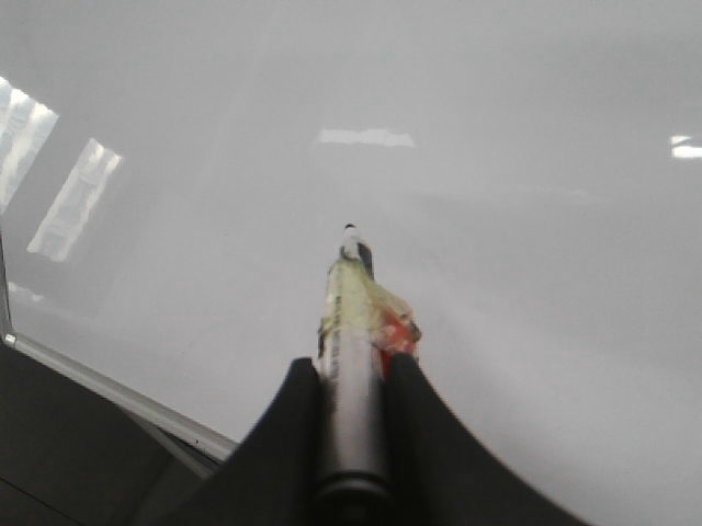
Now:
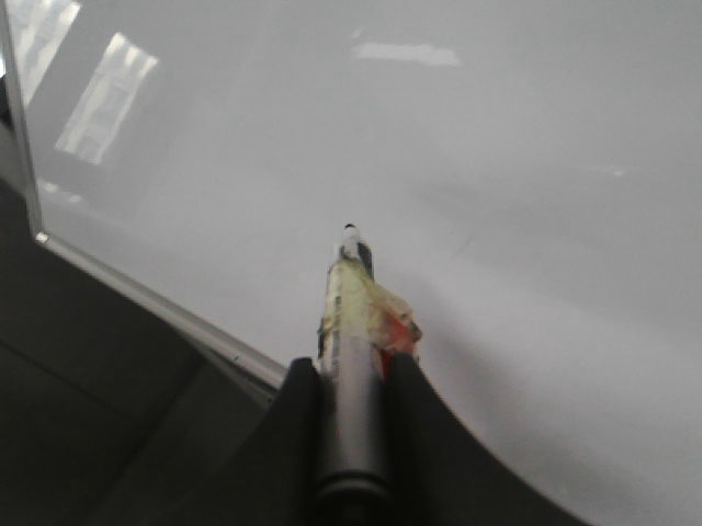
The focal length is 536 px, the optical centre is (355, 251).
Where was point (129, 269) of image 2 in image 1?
[97, 363]
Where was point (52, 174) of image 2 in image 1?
[20, 276]
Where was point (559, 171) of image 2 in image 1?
[449, 253]
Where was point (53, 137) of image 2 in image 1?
[26, 241]
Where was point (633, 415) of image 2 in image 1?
[532, 449]
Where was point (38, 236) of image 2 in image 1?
[7, 337]
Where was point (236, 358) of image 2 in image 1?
[196, 442]
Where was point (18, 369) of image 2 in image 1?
out of view
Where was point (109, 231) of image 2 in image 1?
[77, 329]
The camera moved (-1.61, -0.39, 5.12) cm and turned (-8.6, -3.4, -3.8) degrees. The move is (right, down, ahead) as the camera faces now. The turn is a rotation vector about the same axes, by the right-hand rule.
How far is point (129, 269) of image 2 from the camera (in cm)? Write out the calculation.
Same point in image 1: (97, 363)
Lens distortion: small
Corrected for the turn = (97, 363) rotated by (8.6, 3.4, 3.8) degrees = (135, 264)
Shift in x = 135 - 129 = 6 px, too small to triangulate
Depth by eye: about 45.4 cm
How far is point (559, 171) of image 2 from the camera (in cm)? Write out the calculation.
Same point in image 1: (449, 253)
Lens distortion: small
Corrected for the turn = (449, 253) rotated by (8.6, 3.4, 3.8) degrees = (486, 179)
Shift in x = 486 - 559 = -73 px
Pixels from centre = 486 - 355 = 131 px
Depth = (focal length * move right - pixels from centre * move ahead) / shift = (536 * (-1.61) - 131 * 5.12) / (-73) = (-862.96 - 670.72) / (-73) = -1533.68 / (-73) = 21.0 cm
